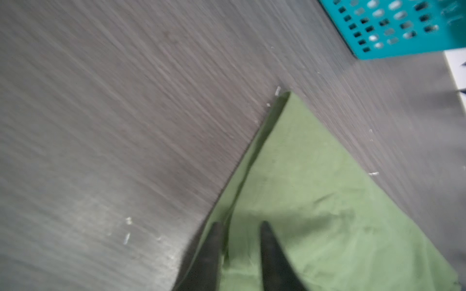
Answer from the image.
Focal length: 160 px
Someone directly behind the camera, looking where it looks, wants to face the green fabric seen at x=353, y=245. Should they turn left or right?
right
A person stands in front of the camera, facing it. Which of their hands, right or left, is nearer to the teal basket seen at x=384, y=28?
left
